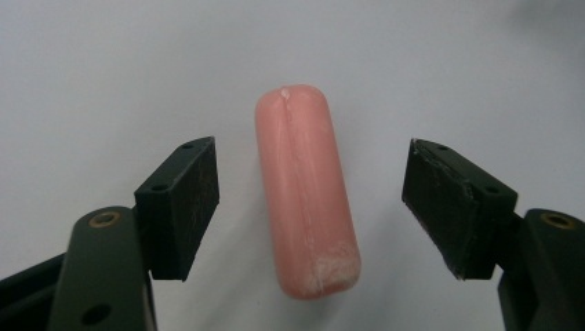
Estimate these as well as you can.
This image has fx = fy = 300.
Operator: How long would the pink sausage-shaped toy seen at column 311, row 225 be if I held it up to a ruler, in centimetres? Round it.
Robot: 8 centimetres
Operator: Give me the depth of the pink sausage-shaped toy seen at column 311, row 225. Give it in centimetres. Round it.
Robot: 10 centimetres
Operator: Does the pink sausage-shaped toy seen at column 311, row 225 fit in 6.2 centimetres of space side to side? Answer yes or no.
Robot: yes
